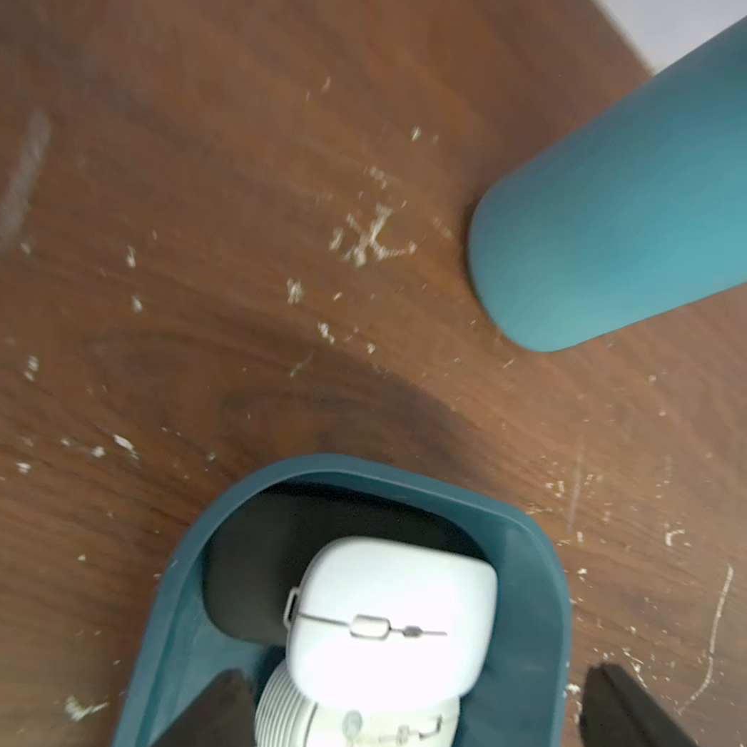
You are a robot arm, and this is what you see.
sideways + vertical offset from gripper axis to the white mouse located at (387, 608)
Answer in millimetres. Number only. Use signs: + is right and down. [-7, 44]
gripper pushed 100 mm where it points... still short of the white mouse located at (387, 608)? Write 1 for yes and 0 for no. 0
